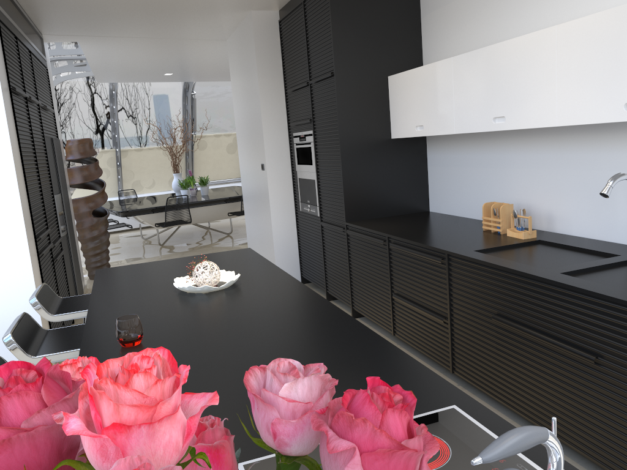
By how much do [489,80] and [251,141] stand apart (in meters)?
3.41

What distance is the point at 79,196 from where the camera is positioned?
11.4 meters

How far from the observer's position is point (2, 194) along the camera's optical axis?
364 centimetres

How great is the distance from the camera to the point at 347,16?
14.3ft

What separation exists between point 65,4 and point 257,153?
2.31 m

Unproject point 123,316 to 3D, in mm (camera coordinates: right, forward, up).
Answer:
(-713, 2035, -306)

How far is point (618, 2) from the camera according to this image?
2824mm

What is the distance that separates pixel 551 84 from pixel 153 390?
309cm

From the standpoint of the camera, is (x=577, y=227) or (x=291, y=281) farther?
(x=577, y=227)

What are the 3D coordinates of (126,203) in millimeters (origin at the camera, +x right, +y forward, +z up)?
(-3267, 9485, 551)

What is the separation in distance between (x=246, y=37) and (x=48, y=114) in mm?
2188

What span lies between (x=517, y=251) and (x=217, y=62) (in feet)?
21.8

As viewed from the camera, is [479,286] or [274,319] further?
[479,286]

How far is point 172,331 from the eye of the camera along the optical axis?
83.7 inches

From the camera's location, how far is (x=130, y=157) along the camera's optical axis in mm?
11644

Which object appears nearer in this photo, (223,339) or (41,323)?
(223,339)

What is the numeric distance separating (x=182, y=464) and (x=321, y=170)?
188 inches

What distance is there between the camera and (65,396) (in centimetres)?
27

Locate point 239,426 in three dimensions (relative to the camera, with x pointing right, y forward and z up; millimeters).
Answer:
(-186, 1358, -480)

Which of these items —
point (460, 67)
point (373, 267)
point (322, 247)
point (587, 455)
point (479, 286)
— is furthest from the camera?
point (322, 247)

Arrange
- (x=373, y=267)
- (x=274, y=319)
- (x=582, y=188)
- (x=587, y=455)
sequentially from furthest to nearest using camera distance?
(x=373, y=267) > (x=582, y=188) > (x=587, y=455) > (x=274, y=319)

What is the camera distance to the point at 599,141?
305 centimetres

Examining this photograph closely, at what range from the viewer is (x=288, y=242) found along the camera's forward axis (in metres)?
5.94
